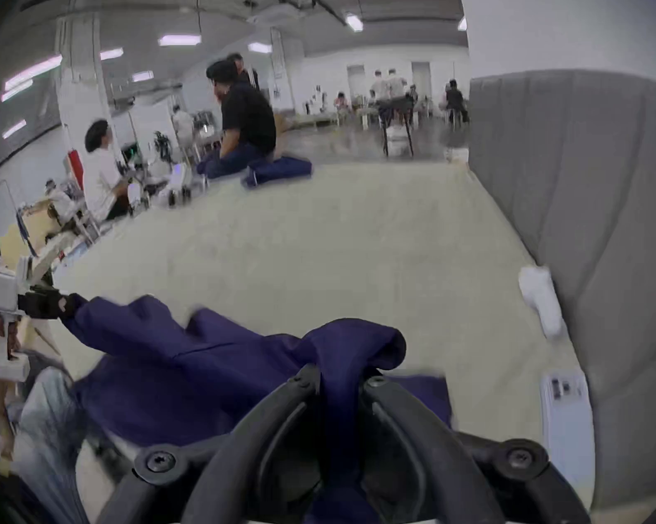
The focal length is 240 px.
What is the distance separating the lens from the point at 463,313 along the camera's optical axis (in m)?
0.30

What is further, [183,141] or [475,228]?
[183,141]

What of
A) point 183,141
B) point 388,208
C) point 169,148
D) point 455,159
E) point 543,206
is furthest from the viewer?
point 183,141

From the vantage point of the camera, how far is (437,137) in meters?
3.79

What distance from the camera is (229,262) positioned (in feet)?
1.64

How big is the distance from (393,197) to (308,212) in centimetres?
24.0

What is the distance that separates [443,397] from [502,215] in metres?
0.50

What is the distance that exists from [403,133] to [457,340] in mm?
2990

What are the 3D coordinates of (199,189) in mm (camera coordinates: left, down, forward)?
(679, -383, 1096)

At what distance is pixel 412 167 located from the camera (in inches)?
33.32

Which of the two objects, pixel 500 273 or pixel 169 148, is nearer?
pixel 500 273

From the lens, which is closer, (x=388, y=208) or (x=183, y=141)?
(x=388, y=208)

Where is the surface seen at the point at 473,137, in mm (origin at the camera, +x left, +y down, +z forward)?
(-528, -462, 680)

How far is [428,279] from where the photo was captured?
1.204ft

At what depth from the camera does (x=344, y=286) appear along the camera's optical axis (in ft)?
1.27

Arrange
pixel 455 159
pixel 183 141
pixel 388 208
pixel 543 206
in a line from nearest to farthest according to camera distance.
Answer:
pixel 543 206, pixel 388 208, pixel 455 159, pixel 183 141

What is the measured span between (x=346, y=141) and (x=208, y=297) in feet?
14.43

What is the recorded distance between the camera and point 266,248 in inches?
20.34

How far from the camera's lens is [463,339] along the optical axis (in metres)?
0.27

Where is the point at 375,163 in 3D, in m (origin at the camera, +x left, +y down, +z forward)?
(-0.201, -0.421, 0.940)

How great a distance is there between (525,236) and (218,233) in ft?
2.53

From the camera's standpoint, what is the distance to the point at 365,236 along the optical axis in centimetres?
49.5

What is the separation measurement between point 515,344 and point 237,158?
1.60 meters
